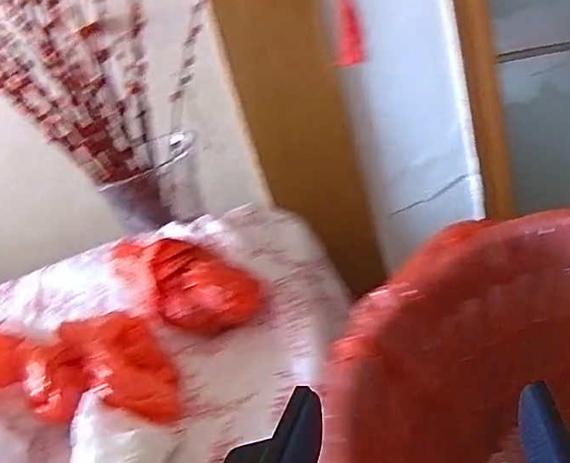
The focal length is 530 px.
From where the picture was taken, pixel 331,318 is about 0.326 metres away.
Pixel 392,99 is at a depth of 0.841 metres.
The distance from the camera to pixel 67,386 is 0.281 metres.
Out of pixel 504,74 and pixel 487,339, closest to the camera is pixel 487,339.
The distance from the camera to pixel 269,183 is 0.887 metres.
